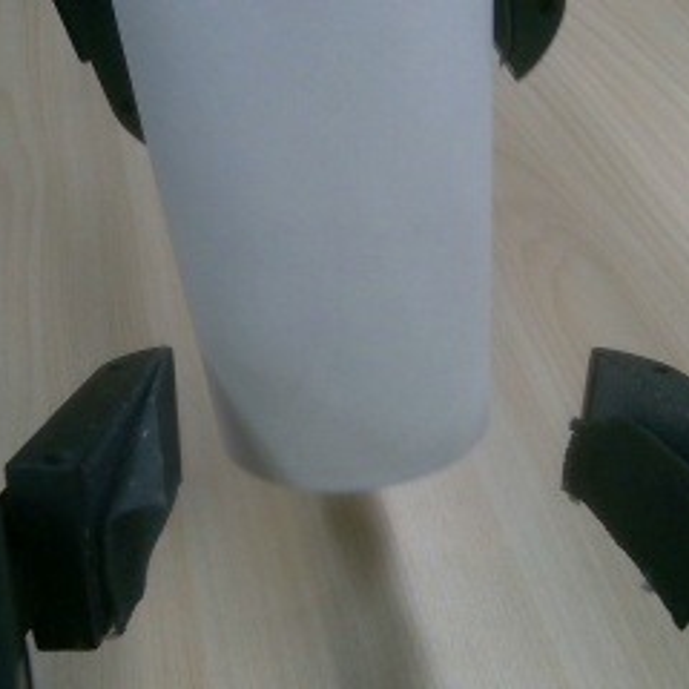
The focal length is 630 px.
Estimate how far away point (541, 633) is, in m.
0.15
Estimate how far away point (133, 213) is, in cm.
21.9
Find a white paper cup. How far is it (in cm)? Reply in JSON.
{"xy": [331, 242], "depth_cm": 9.2}
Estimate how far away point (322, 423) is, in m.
0.10
